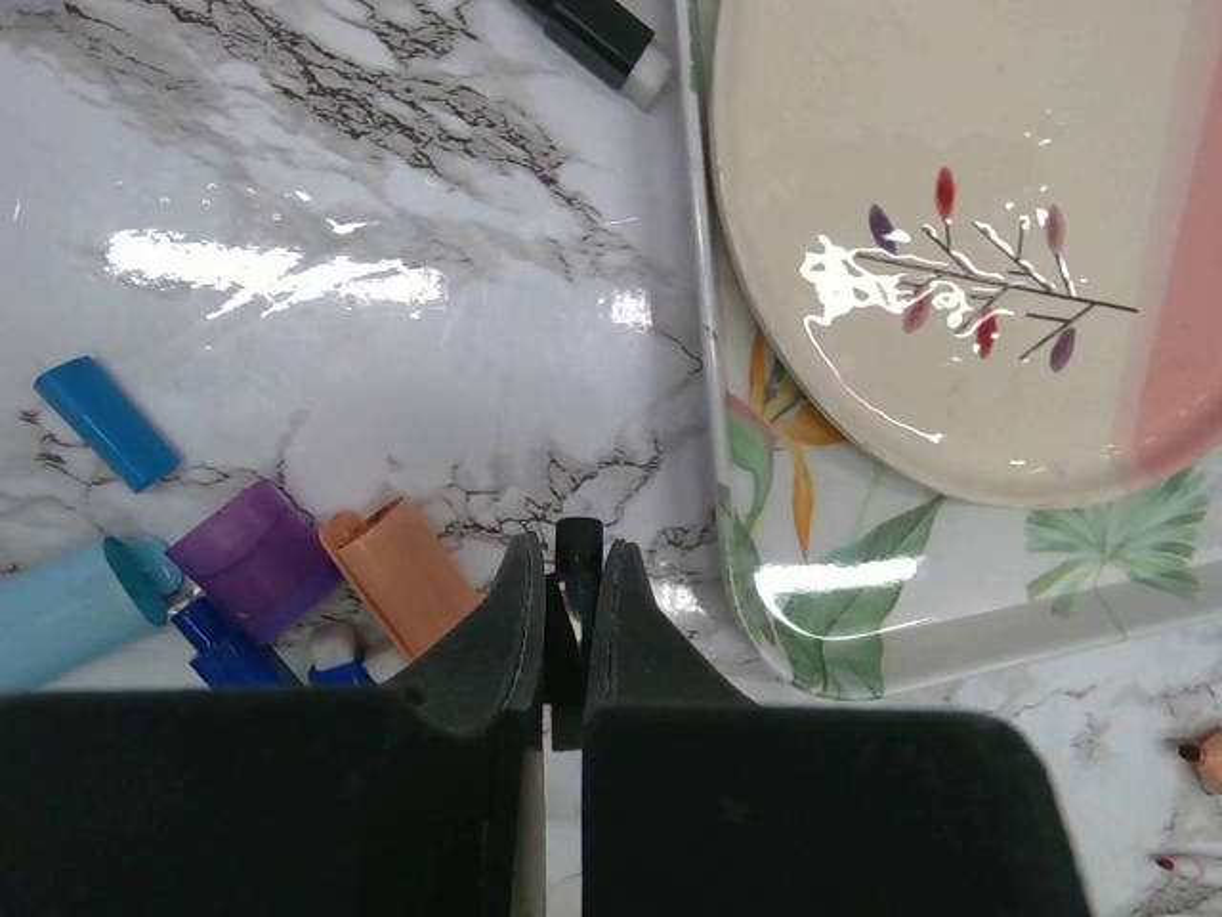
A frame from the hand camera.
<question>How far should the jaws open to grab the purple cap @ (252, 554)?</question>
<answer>It measures about 2.6 cm.</answer>
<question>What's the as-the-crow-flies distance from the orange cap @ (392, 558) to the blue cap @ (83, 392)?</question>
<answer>Estimated: 7.4 cm.</answer>
